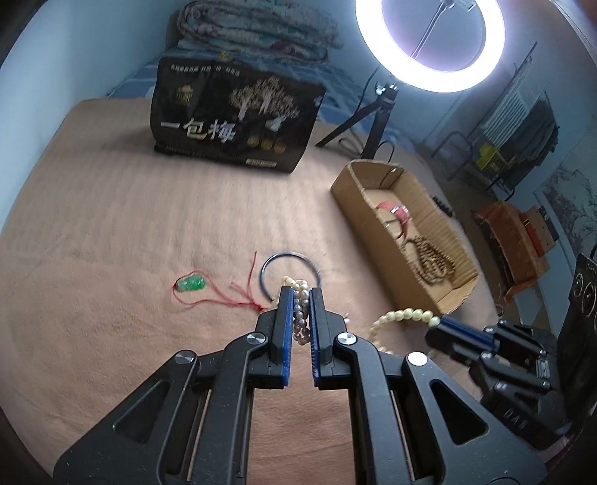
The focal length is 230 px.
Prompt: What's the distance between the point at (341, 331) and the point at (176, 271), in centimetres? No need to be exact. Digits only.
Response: 19

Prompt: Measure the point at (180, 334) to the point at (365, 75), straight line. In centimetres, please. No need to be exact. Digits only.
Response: 180

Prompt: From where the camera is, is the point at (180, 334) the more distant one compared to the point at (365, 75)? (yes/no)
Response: No.

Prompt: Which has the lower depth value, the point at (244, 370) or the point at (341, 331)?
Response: point at (244, 370)

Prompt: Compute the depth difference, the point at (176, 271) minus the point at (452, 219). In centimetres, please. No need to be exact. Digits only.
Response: -29

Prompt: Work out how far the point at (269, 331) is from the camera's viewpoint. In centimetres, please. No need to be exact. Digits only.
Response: 8

